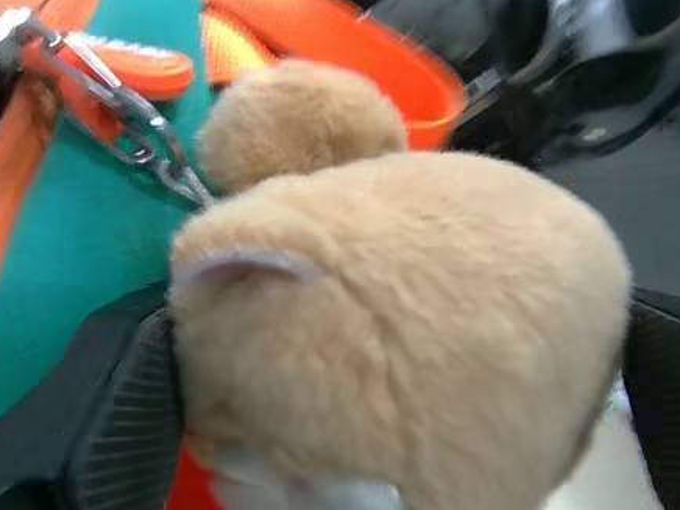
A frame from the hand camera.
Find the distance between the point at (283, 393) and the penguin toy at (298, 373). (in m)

not in view

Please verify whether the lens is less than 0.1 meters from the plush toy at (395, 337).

yep

